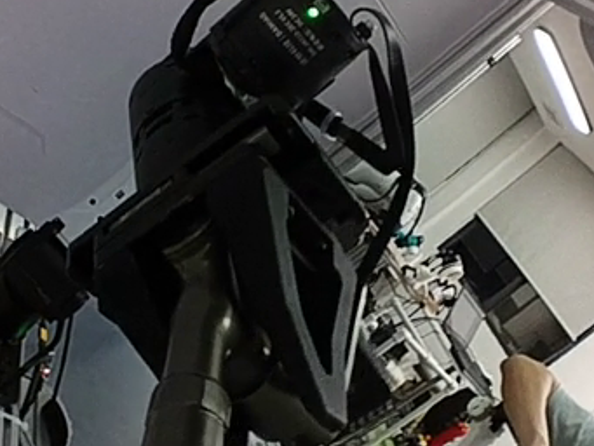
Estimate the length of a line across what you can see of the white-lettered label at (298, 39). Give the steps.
True size ≈ 2.6 cm
Opposite edges: (272, 13), (314, 55)
Size in the image = √((314 − 272)² + (55 − 13)²) = 59 px
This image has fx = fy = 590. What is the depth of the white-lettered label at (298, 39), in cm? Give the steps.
Distance = focal length × true size / size in the image = 590 × 2.6 / 59 = 26.0 cm
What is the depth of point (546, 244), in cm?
482.7
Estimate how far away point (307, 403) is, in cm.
14.9
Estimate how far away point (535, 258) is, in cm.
483.4
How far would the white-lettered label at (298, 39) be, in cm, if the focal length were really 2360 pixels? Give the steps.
Distance = focal length × true size / size in the image = 2360 × 2.6 / 59 = 104.0 cm
